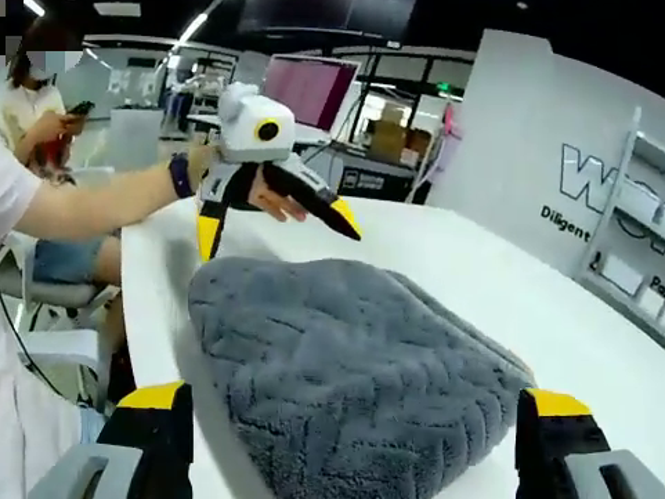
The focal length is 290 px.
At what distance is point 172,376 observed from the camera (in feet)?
0.561

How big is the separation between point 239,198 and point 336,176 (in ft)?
6.453

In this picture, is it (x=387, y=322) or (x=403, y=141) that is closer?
(x=387, y=322)

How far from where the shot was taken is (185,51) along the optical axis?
12.951 feet

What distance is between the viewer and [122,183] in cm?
31.5

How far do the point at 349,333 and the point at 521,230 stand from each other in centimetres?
269.2

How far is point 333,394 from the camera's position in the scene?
127 mm

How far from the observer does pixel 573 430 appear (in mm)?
53

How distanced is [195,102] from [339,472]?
16.364ft

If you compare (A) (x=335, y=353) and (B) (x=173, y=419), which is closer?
(B) (x=173, y=419)

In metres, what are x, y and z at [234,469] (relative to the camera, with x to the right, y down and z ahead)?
(-0.059, 0.125, 0.127)

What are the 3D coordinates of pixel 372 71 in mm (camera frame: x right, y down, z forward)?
(577, -2760, 3900)

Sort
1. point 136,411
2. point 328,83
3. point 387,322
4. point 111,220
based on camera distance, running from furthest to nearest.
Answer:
1. point 328,83
2. point 111,220
3. point 387,322
4. point 136,411

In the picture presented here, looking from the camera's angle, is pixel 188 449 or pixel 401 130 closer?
pixel 188 449

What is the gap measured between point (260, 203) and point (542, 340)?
45.7 centimetres

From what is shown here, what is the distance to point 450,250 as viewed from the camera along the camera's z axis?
0.619 metres

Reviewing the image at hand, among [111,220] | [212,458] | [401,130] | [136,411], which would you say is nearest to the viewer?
[136,411]

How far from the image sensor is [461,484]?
0.140m

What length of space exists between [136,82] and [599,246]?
6.738m

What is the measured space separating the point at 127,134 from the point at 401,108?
3.406m

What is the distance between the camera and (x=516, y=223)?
2.281 metres

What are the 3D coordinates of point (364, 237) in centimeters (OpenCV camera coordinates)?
(5.8, -2.3, 53.5)

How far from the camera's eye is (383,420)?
11.6 centimetres
